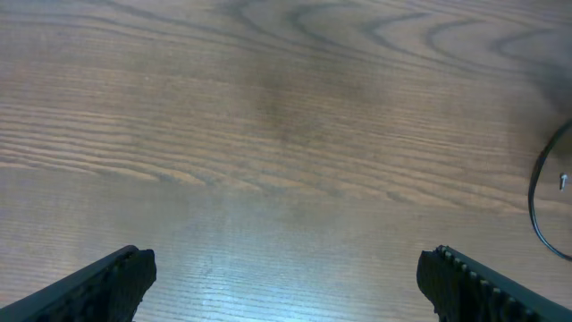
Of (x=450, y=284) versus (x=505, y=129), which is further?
(x=505, y=129)

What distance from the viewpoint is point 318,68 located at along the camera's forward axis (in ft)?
1.347

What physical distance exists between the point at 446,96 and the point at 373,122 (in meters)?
0.119

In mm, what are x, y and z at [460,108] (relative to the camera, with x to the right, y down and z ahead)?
(250, -76, 418)

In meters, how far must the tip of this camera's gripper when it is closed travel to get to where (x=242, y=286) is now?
0.298

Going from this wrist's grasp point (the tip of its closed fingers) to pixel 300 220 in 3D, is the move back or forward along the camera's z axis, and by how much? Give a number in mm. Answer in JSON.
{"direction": "forward", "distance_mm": 283}

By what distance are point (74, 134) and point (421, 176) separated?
46.5 cm

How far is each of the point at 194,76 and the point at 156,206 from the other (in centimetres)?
17.9

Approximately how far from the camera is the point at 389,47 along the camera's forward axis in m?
0.423

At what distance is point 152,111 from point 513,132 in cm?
51.0

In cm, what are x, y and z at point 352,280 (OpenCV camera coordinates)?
(8.3, 15.3, 37.2)

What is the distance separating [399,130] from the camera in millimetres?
406

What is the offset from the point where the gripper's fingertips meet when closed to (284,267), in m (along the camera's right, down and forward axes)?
(-0.004, 0.101, 0.273)

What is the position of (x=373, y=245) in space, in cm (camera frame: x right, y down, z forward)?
(11.1, 11.0, 38.0)

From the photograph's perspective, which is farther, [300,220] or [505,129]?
[505,129]

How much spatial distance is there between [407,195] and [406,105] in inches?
4.98

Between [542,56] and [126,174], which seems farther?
[542,56]

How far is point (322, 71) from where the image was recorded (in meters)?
0.410

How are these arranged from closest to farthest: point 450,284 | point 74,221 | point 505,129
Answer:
1. point 450,284
2. point 74,221
3. point 505,129

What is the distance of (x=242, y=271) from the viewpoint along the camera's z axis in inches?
14.31

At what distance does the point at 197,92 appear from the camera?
1.290 ft

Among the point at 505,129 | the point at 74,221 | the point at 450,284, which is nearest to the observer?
the point at 450,284

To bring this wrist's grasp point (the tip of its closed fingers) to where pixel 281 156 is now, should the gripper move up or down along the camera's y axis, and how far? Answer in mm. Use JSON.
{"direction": "up", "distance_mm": 39}

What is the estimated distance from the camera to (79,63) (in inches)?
15.26

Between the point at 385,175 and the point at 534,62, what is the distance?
29.9 centimetres

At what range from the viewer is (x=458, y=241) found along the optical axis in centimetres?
38.9

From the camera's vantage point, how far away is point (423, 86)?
41.8 centimetres
